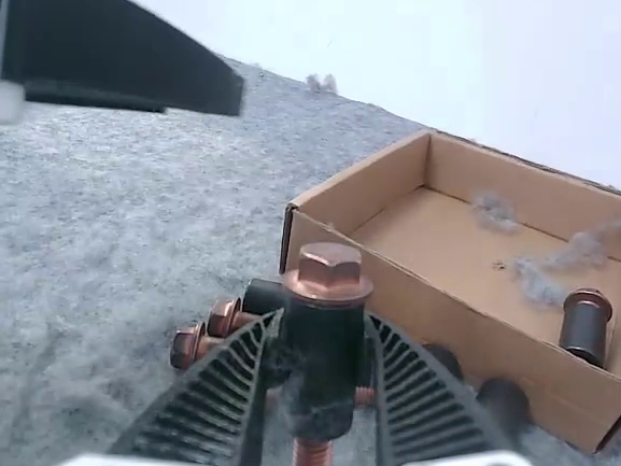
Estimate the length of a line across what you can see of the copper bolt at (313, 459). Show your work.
True size ≈ 1.0 cm
Edge pixels: (292, 458), (331, 461)
Size in the image = √((331 − 292)² + (461 − 458)²) = 39 px
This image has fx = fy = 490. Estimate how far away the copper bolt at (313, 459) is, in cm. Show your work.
Depth = focal length × true size / size in the image = 490 × 1.0 / 39 = 12.6 cm
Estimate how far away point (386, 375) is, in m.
0.099
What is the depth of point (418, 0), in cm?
47.1
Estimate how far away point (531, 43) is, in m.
0.432
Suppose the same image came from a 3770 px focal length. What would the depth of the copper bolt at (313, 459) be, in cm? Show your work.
Depth = focal length × true size / size in the image = 3770 × 1.0 / 39 = 96.7 cm
